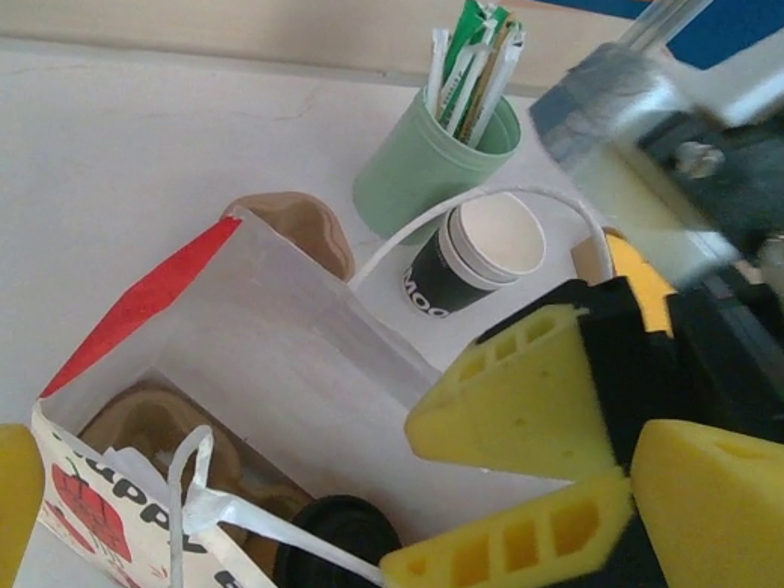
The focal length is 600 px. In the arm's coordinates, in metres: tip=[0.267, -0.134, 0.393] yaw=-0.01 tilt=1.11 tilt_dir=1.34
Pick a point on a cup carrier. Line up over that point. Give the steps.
Cup carrier: at (131, 421)
Spot straight below the gripper: (177, 558)
Offset right in the image ≈ -0.010 m
Offset up in the image ≈ 0.104 m
Image right, in the arm's axes = (cos(yaw), sin(yaw)) = (cos(-0.01), sin(-0.01)) = (1.000, -0.010)
Image up, in the arm's axes = (-sin(yaw), cos(yaw)) = (0.010, 1.000)
Move = offset right * image right + offset up * image up = -0.010 * (1.000, -0.010) + 0.104 * (0.010, 1.000) = (-0.009, 0.104) m
New position = tip + move = (0.267, -0.134) + (-0.009, 0.104) = (0.258, -0.030) m
Distance to move = sqrt((-0.009)^2 + 0.104^2) = 0.104 m
Already lined up (within 0.02 m)? 0.104 >= 0.02, so no
